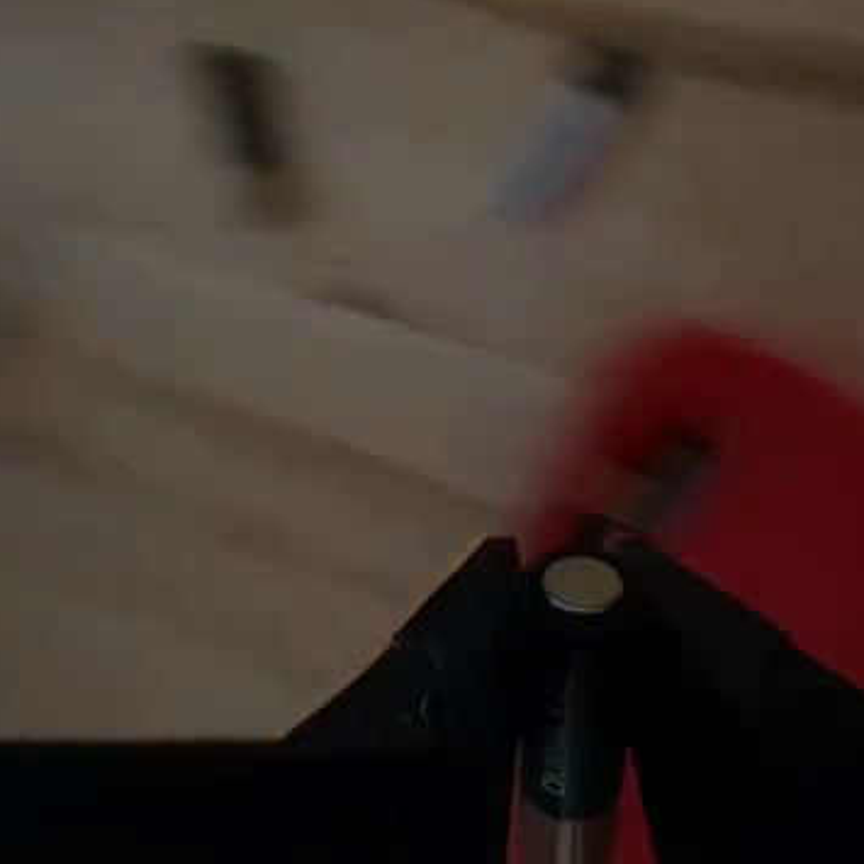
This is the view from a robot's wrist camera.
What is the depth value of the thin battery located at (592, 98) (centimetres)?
19.9 cm.
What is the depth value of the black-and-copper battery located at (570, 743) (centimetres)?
8.3 cm.
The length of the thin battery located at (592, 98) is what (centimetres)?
4.8 cm.
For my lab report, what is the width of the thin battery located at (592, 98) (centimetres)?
1.8 cm.
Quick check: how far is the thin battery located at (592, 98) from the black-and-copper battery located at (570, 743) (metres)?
0.166 m.
